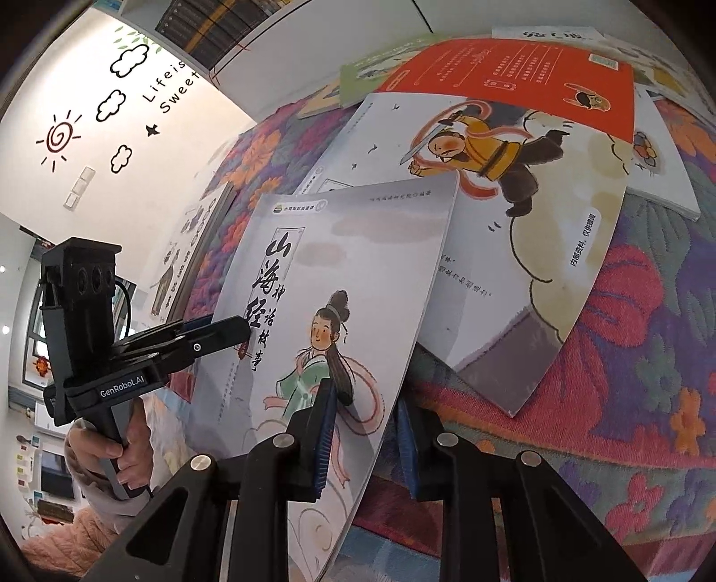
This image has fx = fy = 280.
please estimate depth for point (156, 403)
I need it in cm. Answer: Roughly 27.3 centimeters.
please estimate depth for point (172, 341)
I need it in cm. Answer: Roughly 14.3 centimeters.
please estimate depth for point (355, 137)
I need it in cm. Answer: Roughly 19.7 centimeters.
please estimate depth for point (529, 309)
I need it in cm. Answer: Roughly 10.2 centimeters.
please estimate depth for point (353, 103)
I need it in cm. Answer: Roughly 22.5 centimeters.
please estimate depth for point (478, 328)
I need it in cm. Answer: Roughly 11.3 centimeters.
